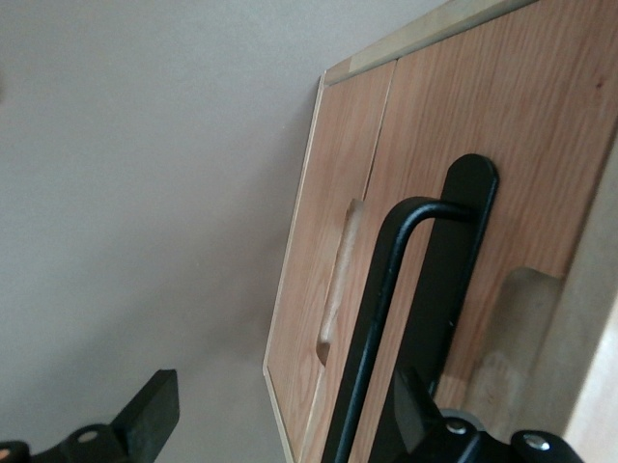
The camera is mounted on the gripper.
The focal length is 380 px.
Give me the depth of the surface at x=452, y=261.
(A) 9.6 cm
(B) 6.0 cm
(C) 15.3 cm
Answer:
(C)
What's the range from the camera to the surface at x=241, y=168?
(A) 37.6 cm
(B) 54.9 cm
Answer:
(A)
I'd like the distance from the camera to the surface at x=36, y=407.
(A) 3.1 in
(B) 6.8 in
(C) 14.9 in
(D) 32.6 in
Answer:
(C)
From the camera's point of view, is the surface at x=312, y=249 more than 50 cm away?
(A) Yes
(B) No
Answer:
(B)
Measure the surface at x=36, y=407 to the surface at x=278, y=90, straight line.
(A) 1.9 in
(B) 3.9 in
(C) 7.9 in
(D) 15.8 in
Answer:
(D)
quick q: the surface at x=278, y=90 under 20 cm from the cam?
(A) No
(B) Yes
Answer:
(A)
